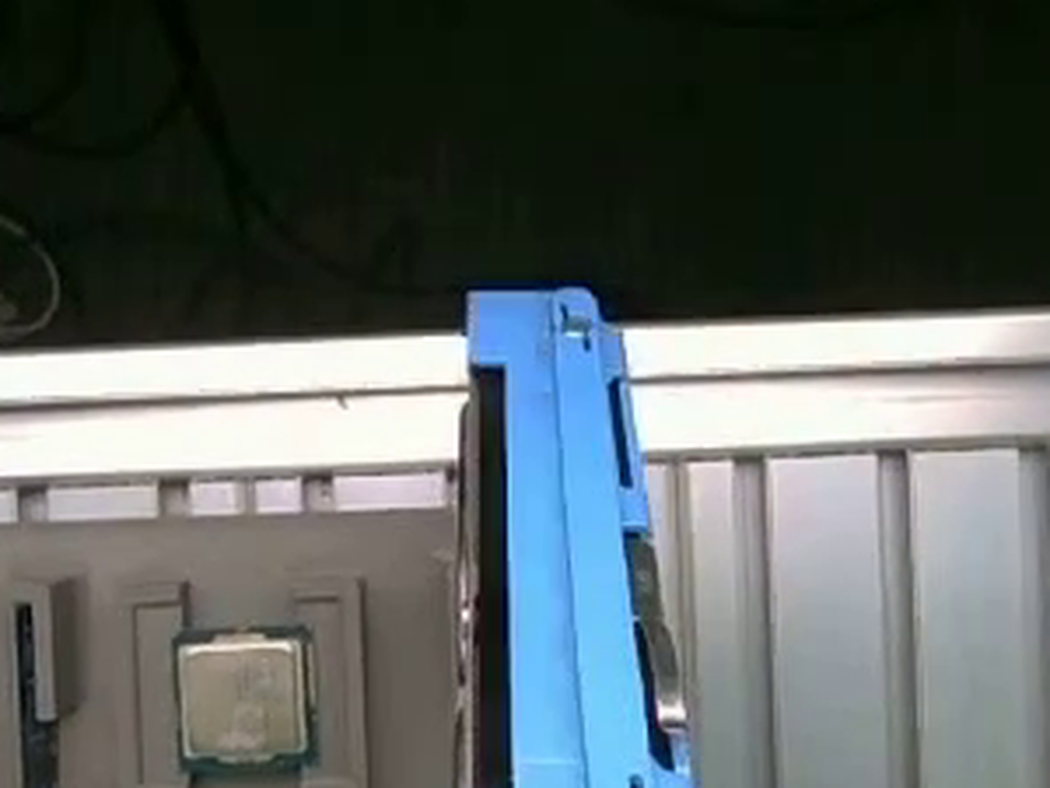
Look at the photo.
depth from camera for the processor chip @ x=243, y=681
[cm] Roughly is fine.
About 37 cm.

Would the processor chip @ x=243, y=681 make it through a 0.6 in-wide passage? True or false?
False.

